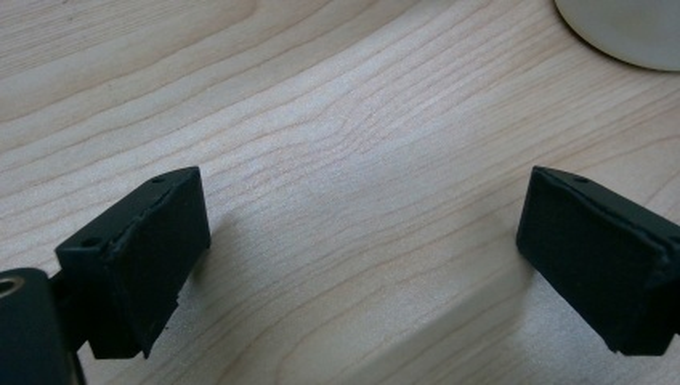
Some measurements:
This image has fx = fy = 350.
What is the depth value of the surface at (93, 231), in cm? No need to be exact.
6 cm from the camera.
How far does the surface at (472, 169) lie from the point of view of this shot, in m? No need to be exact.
Roughly 0.11 m from the viewpoint.
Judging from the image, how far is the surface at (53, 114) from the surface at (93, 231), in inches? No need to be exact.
approx 3 in
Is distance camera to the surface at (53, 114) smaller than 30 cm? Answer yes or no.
yes
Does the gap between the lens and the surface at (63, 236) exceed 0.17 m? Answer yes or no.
no
